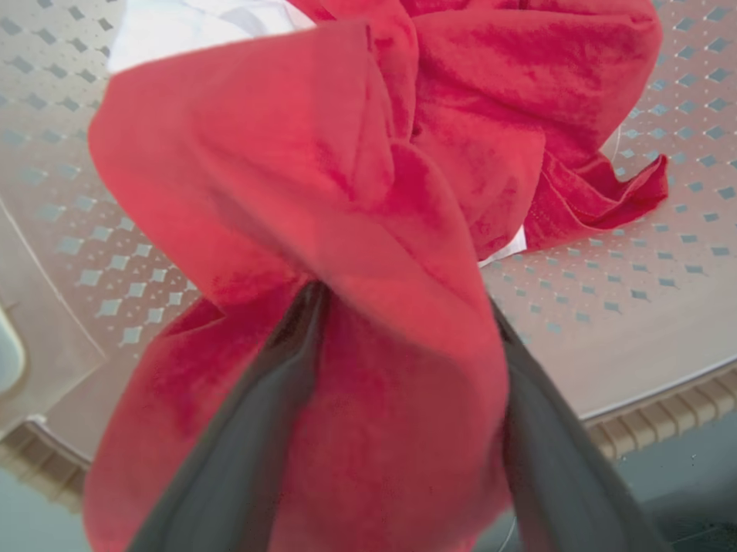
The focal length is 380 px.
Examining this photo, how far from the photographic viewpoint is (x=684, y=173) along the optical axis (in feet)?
0.520

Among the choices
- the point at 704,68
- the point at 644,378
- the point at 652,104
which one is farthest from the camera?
the point at 652,104

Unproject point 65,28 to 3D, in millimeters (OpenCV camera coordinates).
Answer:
(-119, -97, 148)

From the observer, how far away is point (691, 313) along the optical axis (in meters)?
0.125

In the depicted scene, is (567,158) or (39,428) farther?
(567,158)

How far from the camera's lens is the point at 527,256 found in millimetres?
194

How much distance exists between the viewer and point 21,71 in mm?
134

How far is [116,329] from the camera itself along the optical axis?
0.489ft

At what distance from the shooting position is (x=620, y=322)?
138 mm

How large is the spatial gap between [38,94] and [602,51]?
210 millimetres

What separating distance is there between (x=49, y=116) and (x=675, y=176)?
266 millimetres

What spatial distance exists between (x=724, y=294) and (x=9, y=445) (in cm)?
23.1

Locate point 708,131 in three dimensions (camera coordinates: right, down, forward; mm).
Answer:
(149, -64, 146)

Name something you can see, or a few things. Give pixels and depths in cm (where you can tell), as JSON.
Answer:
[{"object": "clothing", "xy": [313, 191]}, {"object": "basket", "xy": [722, 322], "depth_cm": 11.5}]

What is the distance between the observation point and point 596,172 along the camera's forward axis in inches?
6.86

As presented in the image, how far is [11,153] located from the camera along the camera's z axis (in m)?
0.129

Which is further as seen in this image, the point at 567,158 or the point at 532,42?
the point at 567,158
